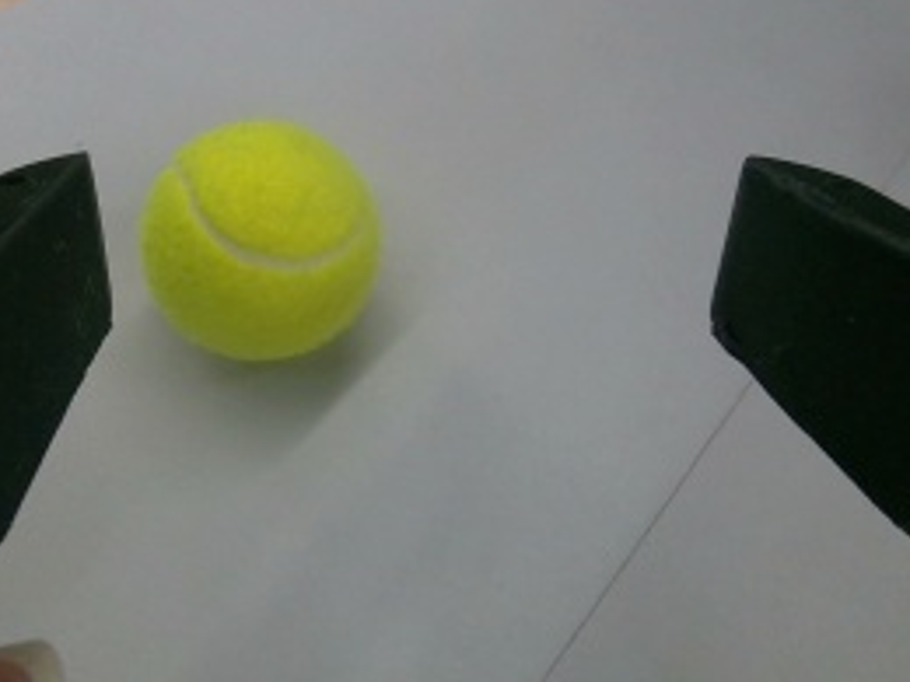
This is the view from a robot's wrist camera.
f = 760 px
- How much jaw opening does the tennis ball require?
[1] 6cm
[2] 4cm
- [1]
